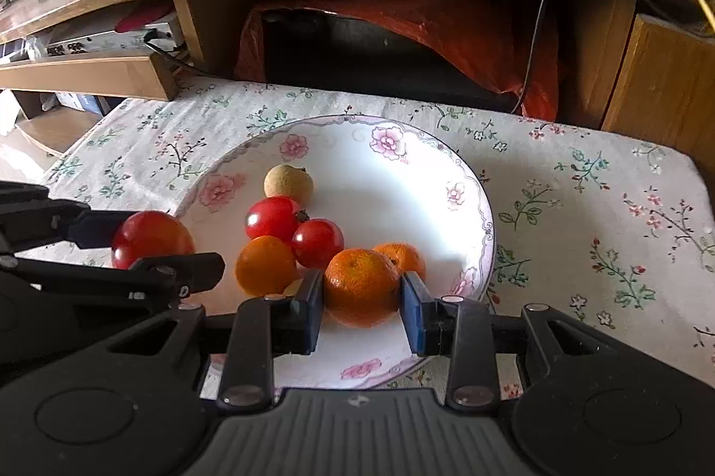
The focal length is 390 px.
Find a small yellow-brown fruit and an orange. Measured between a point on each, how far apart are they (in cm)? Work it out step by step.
Small yellow-brown fruit: pixel (285, 181), depth: about 23.0 cm
Orange: pixel (361, 280), depth: about 13.1 cm
Offset in the image plane: about 5.7 cm
Depth offset = 23.0 - 13.1 = 9.9 cm
Distance = sqrt(offset in the image plane^2 + depth offset^2) = sqrt(5.7^2 + 9.9^2) = 11.4 cm
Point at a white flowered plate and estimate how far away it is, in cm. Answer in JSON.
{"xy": [387, 181], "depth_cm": 24.8}
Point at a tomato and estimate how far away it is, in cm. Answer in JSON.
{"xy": [148, 233], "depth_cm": 15.7}
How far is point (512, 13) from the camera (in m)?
0.399
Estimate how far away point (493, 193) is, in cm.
24.2
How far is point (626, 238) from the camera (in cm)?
19.9
